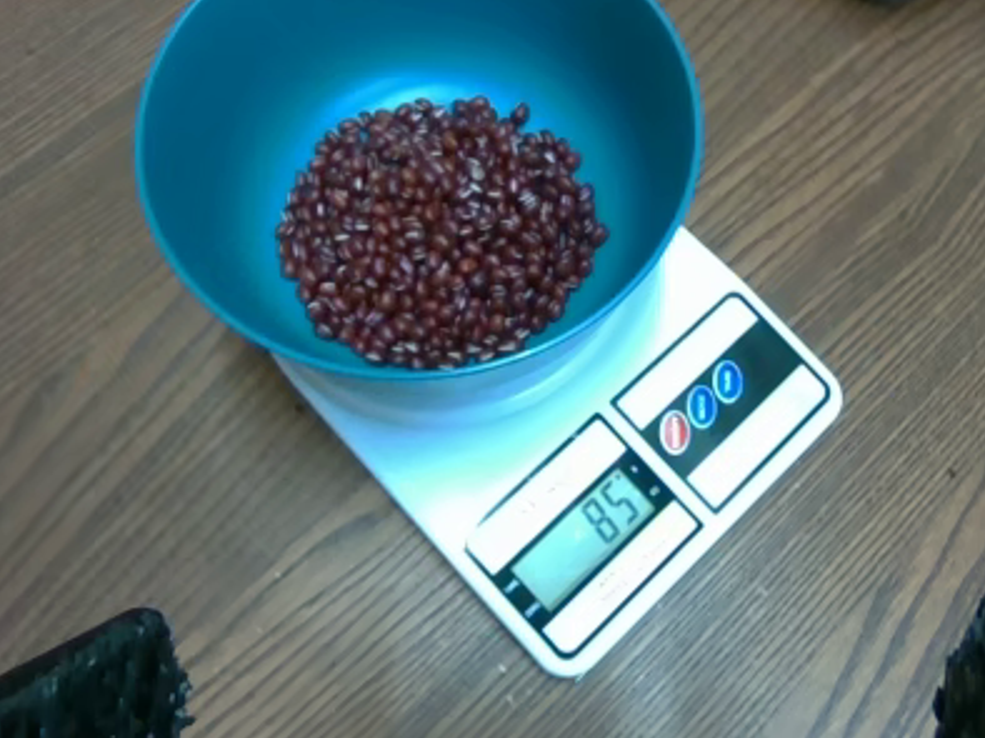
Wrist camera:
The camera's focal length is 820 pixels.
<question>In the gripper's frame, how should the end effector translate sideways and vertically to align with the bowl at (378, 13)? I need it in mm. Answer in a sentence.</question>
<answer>It's 71mm to the left and 59mm up.</answer>
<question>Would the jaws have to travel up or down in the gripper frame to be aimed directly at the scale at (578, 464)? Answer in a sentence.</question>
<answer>Shift down.</answer>
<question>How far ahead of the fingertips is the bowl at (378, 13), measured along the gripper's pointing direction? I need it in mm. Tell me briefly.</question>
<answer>244mm forward.</answer>
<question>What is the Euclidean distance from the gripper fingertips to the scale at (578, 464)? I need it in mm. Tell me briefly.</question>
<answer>About 194mm.</answer>
